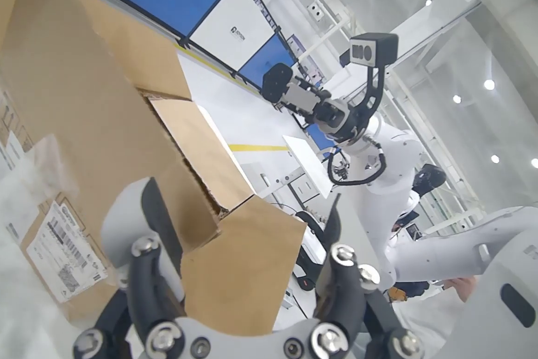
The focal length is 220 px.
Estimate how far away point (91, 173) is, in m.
0.16
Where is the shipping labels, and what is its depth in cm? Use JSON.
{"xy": [63, 244], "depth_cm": 20.3}
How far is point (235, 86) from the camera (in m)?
3.90
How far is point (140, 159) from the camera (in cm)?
14.0
